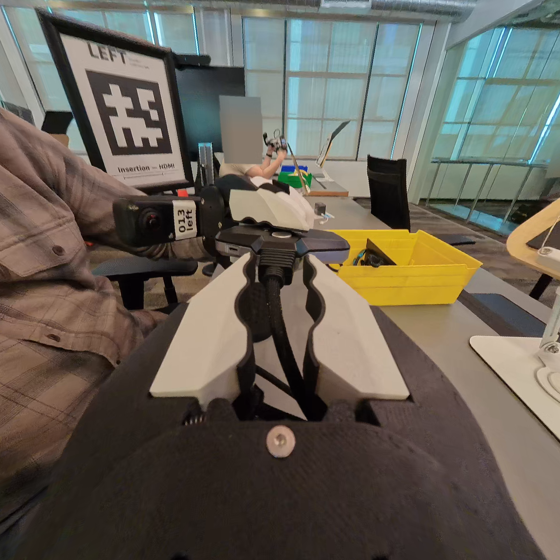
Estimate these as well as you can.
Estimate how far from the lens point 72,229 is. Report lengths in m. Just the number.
0.322
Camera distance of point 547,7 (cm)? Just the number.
307.9
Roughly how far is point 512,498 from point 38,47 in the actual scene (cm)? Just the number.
678.4
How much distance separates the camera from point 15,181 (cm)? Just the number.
27.0
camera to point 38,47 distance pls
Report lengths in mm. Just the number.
3818
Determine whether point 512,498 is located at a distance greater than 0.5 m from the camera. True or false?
False.
